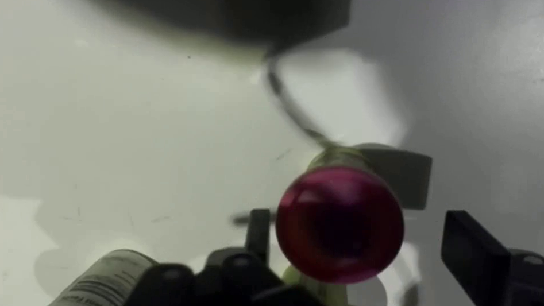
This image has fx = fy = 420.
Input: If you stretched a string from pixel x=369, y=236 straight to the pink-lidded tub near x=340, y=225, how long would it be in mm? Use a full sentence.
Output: Measured in 3D, the distance from pixel x=369, y=236 to the pink-lidded tub near x=340, y=225 is 12 millimetres.
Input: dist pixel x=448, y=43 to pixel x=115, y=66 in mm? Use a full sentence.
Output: The distance separating pixel x=448, y=43 and pixel x=115, y=66 is roughly 161 millimetres.
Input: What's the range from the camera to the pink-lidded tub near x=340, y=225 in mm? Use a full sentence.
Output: The pink-lidded tub near x=340, y=225 appears at a camera distance of 165 millimetres.
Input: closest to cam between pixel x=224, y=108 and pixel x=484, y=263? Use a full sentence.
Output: Checking pixel x=224, y=108 against pixel x=484, y=263, the one with less depth is pixel x=484, y=263.
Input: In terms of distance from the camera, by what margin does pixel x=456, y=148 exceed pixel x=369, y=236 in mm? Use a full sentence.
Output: The camera's distance to pixel x=456, y=148 is greater than its distance to pixel x=369, y=236 by 36 millimetres.
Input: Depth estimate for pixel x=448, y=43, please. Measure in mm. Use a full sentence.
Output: In camera coordinates, pixel x=448, y=43 has a depth of 188 millimetres.
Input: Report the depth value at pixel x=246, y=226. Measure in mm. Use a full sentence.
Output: The depth of pixel x=246, y=226 is 234 millimetres.
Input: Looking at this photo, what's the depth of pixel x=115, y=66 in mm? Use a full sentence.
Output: Along the camera's viewing axis, pixel x=115, y=66 is 220 millimetres out.
